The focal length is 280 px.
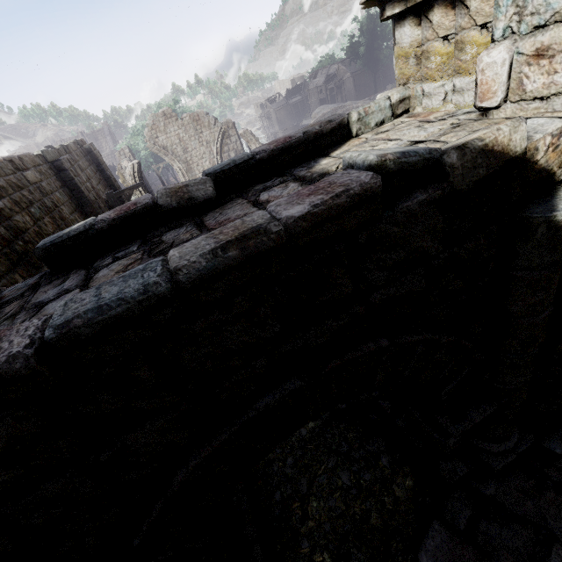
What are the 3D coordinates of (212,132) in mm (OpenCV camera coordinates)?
(-4893, -10701, 20203)

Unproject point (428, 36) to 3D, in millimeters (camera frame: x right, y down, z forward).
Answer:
(1443, -2385, 2740)

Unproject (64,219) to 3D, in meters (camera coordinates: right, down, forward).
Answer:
(-7.11, -2.00, 9.23)

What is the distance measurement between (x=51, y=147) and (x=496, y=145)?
14.5 metres

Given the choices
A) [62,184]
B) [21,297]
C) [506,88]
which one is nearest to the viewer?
[506,88]

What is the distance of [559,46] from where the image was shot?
186 cm

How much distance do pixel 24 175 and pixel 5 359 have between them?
32.8 ft

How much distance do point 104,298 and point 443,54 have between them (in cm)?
359

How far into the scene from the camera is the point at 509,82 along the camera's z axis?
2.11 meters

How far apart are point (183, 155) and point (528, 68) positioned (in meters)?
21.6

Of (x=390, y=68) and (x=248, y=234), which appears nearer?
(x=248, y=234)

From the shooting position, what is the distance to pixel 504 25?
1968 millimetres

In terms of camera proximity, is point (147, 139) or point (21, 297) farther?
point (147, 139)

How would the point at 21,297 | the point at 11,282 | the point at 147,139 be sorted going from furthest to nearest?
the point at 147,139 > the point at 11,282 > the point at 21,297

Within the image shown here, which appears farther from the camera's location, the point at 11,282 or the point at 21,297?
the point at 11,282

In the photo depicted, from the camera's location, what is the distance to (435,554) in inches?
135

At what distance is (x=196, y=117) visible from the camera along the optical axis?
1944cm

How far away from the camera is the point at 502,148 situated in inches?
66.4

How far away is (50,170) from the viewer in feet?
31.9

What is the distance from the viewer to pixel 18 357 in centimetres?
109

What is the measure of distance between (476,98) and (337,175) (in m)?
1.69

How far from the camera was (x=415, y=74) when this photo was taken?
3.10 metres

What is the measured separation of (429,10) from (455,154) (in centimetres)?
210
